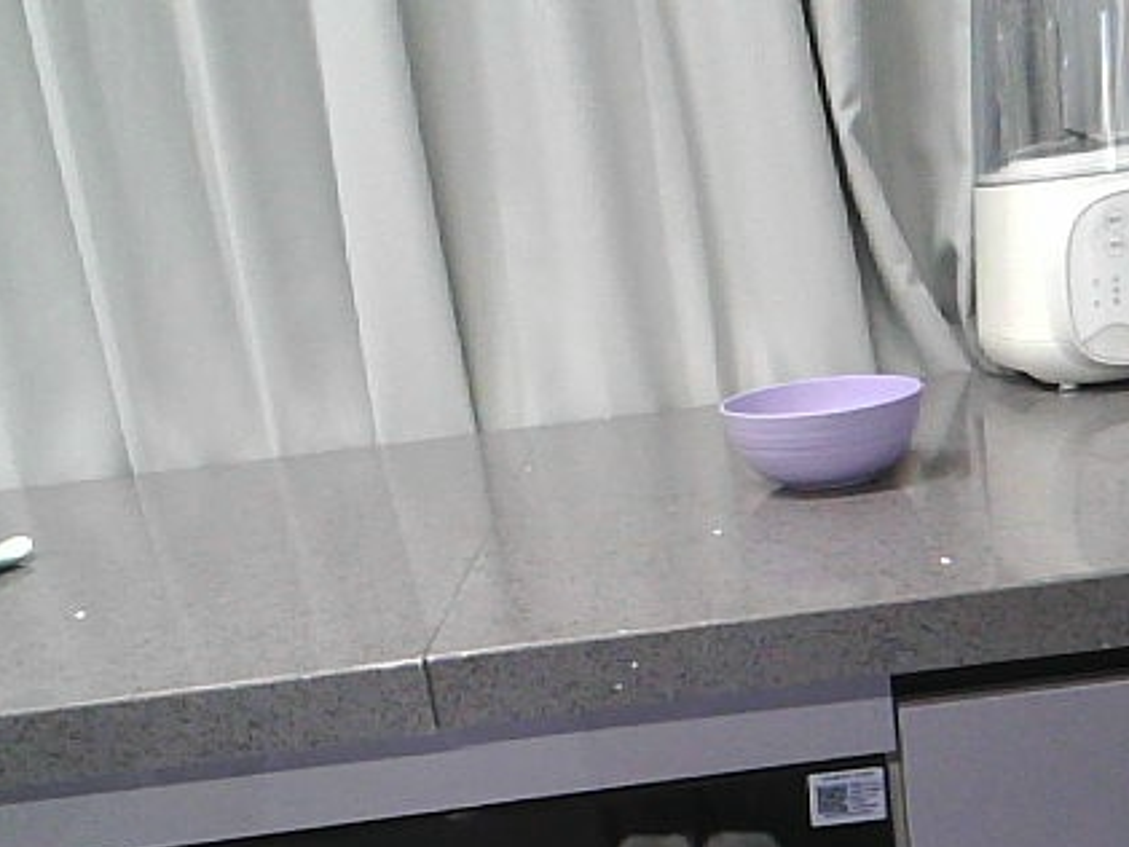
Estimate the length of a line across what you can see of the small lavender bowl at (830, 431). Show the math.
Actual span ≈ 11.7 cm
Edges: (732, 444), (916, 421)
Span in the image = sqrt((916 - 732)^2 + (444 - 421)^2) = 185 px
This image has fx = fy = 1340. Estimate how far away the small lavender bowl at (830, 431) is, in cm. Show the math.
Depth = focal length * actual span / span in the image = 1340 * 11.7 / 185 = 84.7 cm
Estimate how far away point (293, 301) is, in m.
1.234
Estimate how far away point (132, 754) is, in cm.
66.2
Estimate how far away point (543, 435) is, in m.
1.209
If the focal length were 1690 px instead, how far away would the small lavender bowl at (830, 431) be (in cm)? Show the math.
Depth = focal length * actual span / span in the image = 1690 * 11.7 / 185 = 106.9 cm
